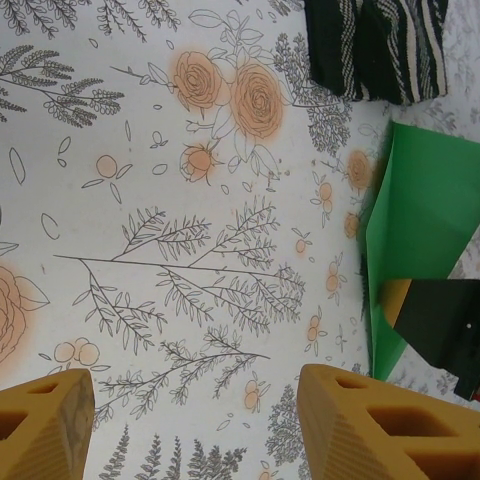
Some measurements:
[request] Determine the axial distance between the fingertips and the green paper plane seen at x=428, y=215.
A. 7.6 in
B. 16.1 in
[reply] A
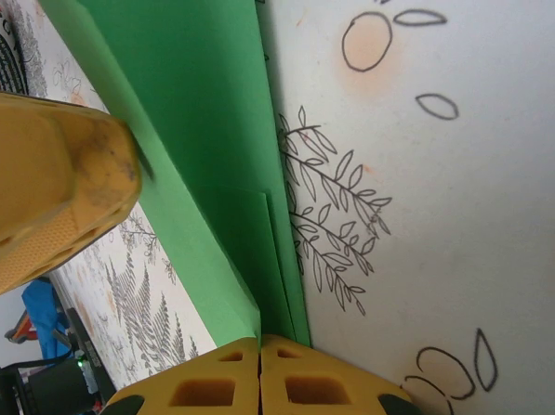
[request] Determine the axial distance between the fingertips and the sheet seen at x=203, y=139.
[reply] 0.6 in
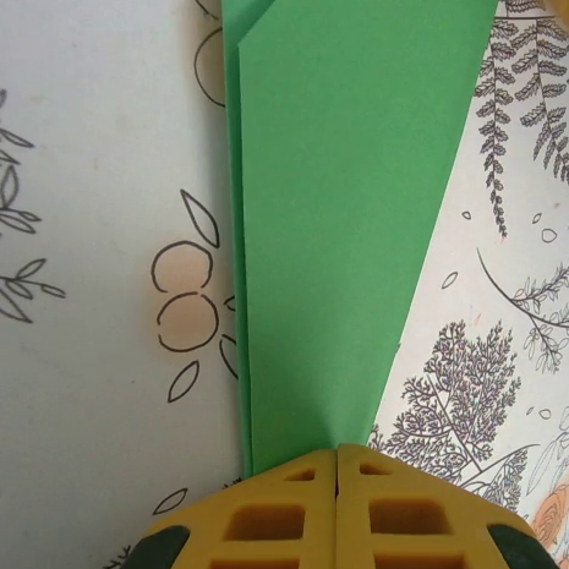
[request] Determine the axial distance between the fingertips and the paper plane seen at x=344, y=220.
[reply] 0.3 in
